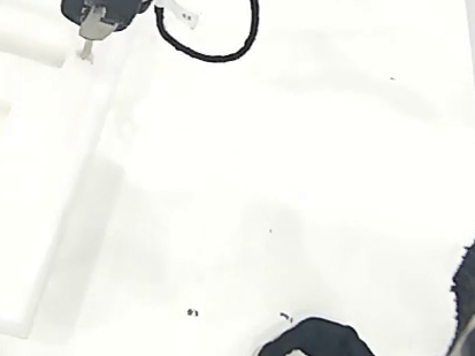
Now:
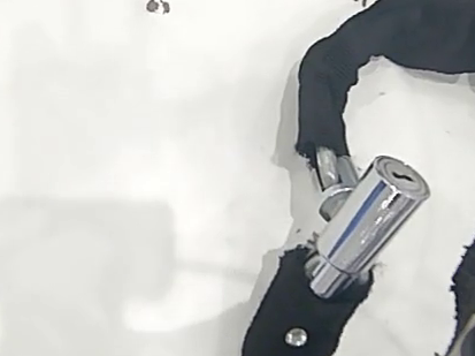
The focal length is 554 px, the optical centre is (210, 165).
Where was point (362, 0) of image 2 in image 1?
[290, 321]
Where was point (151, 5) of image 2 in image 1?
[189, 311]
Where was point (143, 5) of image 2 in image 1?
[185, 310]
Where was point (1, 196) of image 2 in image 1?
out of view
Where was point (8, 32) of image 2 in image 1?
[120, 318]
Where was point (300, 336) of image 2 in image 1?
out of view
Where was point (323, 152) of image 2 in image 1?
out of view
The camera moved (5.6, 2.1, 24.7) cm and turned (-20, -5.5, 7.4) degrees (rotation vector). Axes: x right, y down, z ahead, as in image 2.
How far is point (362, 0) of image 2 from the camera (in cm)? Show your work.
In image 1: (290, 321)
Lens distortion: small
Corrected for the turn = (290, 321) rotated by (20, 5.5, -7.4) degrees = (349, 110)
Disparity in y = 110 - 0 = 110 px
Pixels from centre = 110 - 165 = -55 px
Depth = (focal length * move down - pixels from centre * move ahead) / disparity = (554 * 2.1 - (-55) * 24.7) / 110 = (1163.4 - (-1358.5)) / 110 = 2521.9 / 110 = 22.9 cm
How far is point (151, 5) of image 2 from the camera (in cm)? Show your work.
In image 1: (189, 311)
Lens distortion: small
Corrected for the turn = (189, 311) rotated by (20, 5.5, -7.4) degrees = (249, 113)
Disparity in y = 113 - 5 = 108 px
Pixels from centre = 113 - 165 = -52 px
Depth = (focal length * move down - pixels from centre * move ahead) / disparity = (554 * 2.1 - (-52) * 24.7) / 108 = (1163.4 - (-1284.4)) / 108 = 2447.8 / 108 = 22.7 cm
